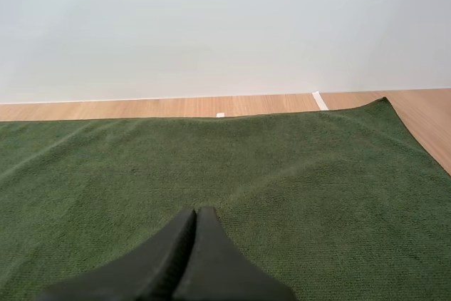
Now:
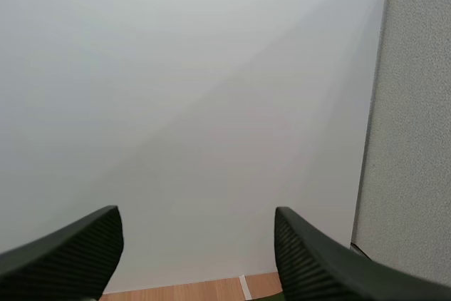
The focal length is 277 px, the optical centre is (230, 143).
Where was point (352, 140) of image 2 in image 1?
out of view
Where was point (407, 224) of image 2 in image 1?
out of view
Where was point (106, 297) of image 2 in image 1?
[157, 101]
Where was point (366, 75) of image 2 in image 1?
out of view
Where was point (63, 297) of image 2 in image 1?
on the gripper
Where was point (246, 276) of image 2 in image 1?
[322, 93]
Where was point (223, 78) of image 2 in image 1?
out of view
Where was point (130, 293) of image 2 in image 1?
[183, 99]
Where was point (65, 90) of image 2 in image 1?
out of view
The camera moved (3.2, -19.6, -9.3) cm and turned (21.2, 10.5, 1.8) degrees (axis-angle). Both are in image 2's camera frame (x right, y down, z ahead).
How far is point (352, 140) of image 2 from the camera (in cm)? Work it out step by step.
Same point in image 1: out of view, so can't triangulate
Depth: about 55.4 cm
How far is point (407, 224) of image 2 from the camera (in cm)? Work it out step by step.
Same point in image 1: out of view, so can't triangulate
Depth: about 47.7 cm
